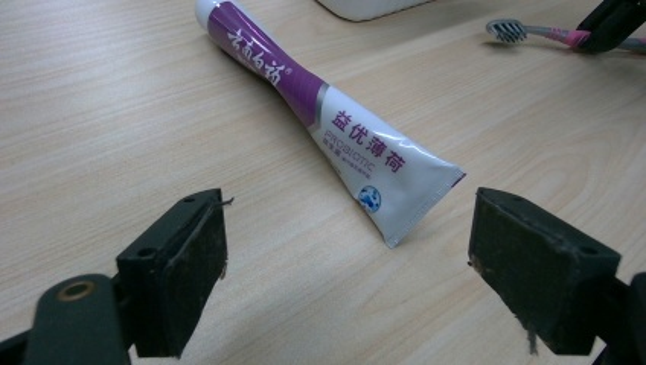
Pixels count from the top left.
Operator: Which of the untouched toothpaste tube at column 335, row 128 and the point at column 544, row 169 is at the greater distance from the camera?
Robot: The point at column 544, row 169.
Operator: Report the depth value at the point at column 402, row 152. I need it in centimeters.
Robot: 13.9cm.
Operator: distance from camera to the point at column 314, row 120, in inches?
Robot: 6.3in.
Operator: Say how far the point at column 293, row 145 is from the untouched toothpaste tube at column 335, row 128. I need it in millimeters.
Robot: 37mm.
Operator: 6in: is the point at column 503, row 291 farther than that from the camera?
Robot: No.
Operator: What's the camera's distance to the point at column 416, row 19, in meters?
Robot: 0.281m.
